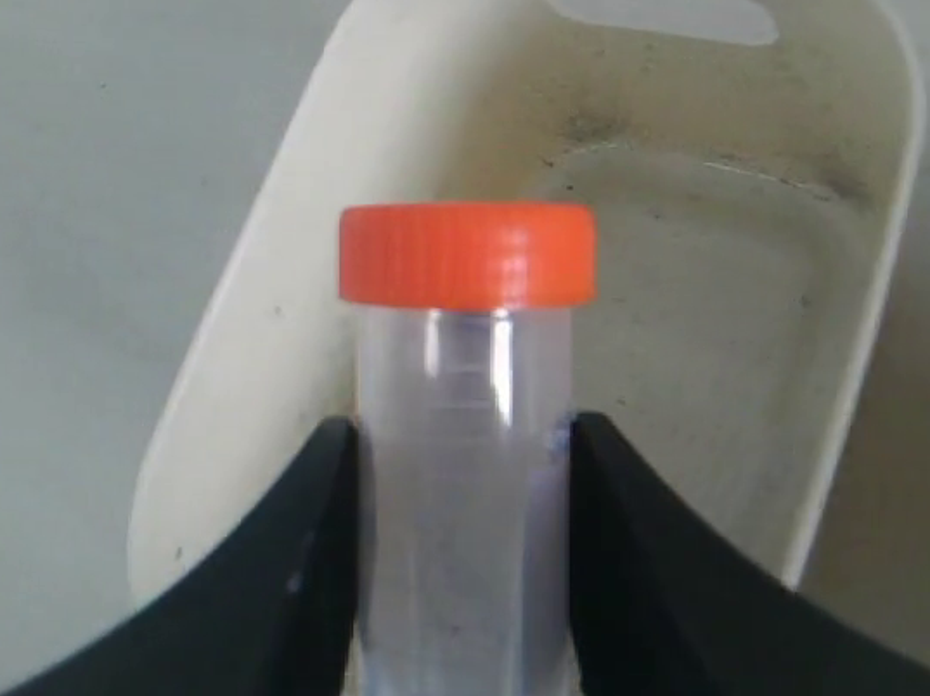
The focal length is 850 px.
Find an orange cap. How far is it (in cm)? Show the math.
Location: (466, 255)
Endpoints: (466, 312), (467, 203)
Size in the image = sqrt((467 - 466)**2 + (312 - 203)**2) = 109 px
Physical size ~ 1.2 cm
Depth = focal length * physical size / size in the image = 850 * 1.2 / 109 = 9.4 cm
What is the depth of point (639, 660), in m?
0.065
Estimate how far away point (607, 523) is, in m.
0.089
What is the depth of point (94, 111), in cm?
55.8
